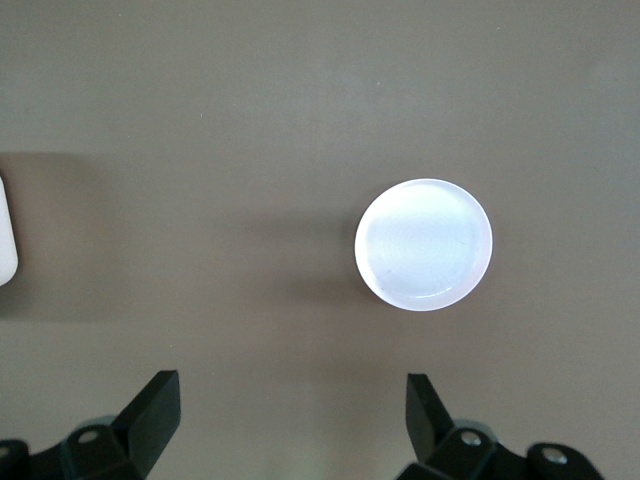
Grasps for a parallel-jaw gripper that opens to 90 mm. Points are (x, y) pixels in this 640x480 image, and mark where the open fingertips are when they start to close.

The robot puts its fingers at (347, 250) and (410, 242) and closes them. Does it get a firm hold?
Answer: Yes

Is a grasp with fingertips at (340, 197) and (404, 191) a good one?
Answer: No

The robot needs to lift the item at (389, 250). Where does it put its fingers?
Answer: [[348, 247], [410, 240]]

